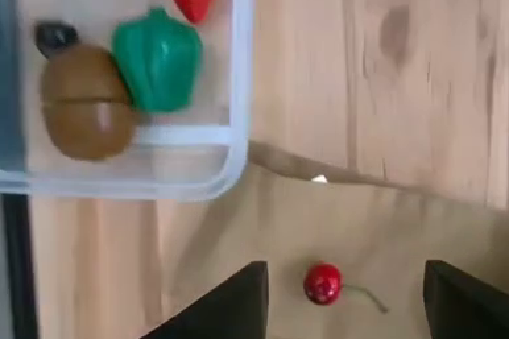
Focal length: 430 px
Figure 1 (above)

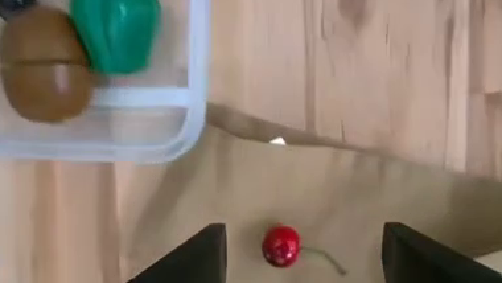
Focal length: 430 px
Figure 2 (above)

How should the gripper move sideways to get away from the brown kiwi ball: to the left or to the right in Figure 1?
right
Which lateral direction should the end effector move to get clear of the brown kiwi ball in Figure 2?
right
